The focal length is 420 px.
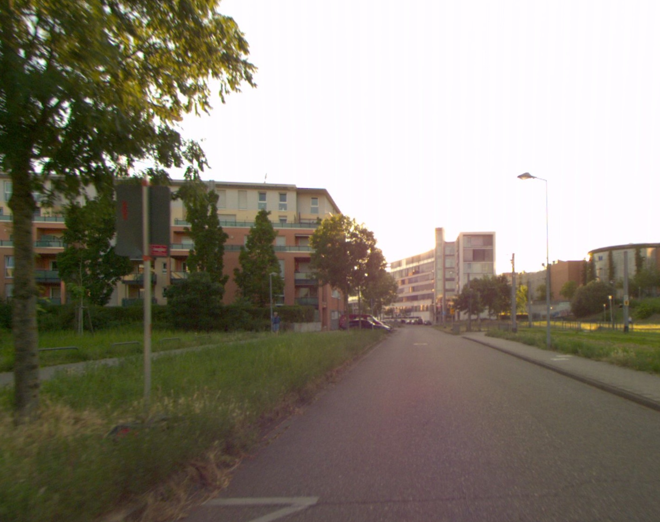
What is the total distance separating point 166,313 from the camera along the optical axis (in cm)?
3823

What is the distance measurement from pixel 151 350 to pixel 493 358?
43.5 ft

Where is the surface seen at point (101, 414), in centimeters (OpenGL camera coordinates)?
(-318, -223, -657)

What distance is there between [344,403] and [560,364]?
802 cm

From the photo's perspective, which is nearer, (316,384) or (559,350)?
(316,384)

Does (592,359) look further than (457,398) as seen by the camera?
Yes

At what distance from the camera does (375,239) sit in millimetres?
28939

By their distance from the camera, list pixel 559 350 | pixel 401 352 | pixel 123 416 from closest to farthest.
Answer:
1. pixel 123 416
2. pixel 559 350
3. pixel 401 352

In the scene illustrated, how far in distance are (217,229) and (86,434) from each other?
129ft

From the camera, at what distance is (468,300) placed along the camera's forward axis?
46333mm

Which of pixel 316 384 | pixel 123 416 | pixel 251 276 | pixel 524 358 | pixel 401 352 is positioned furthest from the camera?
pixel 251 276

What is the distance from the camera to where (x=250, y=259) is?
1644 inches

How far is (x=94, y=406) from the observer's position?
7.64 metres

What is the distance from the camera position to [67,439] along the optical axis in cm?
543

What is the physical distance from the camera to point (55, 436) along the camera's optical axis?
5.53 m

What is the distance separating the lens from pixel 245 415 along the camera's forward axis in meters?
5.85

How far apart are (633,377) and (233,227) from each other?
45.8m

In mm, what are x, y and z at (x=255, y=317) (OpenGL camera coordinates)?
(-5890, -4867, -37571)

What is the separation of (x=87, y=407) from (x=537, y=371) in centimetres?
1073

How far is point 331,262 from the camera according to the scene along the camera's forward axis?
92.7 feet

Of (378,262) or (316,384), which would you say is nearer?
(316,384)

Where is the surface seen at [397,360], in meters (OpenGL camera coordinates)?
(2.64, -3.77, -15.72)

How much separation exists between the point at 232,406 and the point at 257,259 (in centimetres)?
3564
